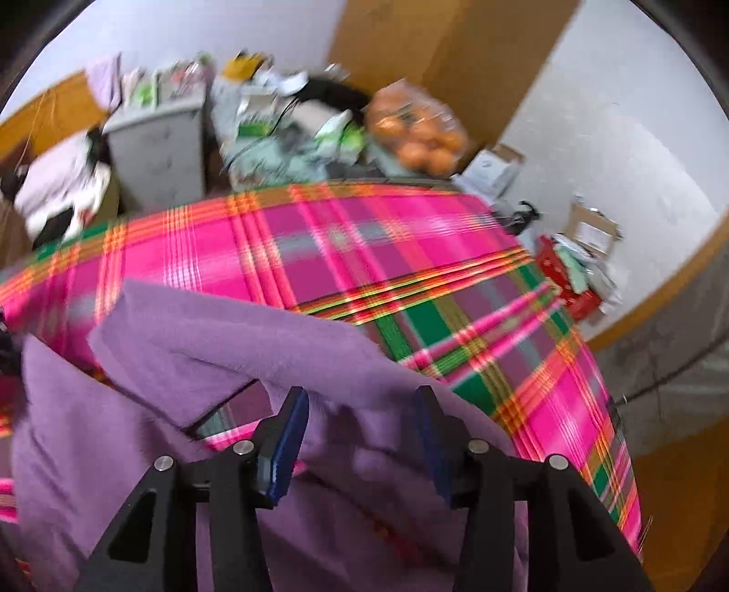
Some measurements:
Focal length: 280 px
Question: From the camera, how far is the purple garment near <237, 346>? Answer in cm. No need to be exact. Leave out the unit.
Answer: 14

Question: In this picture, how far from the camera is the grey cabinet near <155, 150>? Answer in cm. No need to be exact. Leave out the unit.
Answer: 70

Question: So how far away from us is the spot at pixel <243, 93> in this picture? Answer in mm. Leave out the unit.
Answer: 468

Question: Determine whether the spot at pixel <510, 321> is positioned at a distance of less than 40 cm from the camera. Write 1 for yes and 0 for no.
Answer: 1

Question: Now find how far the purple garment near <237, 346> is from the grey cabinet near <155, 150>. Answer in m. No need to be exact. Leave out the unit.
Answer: 1.13

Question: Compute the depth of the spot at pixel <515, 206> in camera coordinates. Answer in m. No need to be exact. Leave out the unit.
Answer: 1.08

